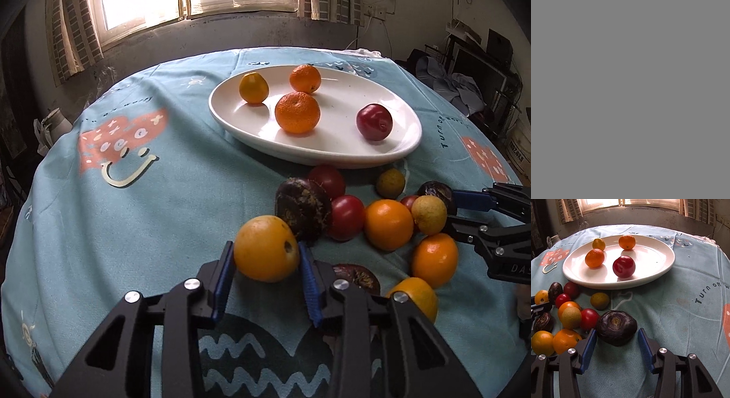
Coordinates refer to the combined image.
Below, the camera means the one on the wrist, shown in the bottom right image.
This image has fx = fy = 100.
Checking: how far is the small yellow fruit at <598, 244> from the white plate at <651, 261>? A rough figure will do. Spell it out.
Fifteen centimetres.
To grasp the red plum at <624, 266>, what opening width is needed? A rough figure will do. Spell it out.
Four centimetres.
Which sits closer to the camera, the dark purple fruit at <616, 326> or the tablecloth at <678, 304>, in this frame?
The dark purple fruit.
